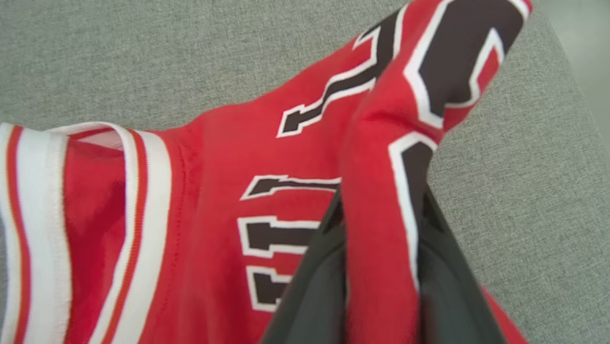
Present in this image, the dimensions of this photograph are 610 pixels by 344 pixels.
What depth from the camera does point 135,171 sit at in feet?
0.593

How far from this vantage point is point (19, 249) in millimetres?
179

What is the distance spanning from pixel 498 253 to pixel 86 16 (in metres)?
0.263

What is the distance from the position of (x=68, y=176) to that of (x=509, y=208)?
0.712ft

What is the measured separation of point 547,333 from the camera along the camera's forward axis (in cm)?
17.1

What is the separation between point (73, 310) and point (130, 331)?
2.9 cm

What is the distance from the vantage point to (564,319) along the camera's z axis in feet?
0.564

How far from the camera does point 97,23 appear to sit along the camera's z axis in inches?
8.53

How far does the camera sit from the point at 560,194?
186 mm

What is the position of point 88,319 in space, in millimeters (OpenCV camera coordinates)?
(-95, 65, 179)

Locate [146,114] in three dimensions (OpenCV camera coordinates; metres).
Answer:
(-0.081, -0.030, 0.201)

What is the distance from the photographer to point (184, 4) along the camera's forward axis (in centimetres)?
21.8

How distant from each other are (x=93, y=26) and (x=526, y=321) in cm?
28.3

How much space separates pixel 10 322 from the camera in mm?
176

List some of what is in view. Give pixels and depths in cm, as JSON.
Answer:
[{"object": "jersey", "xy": [208, 194], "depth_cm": 17.5}]
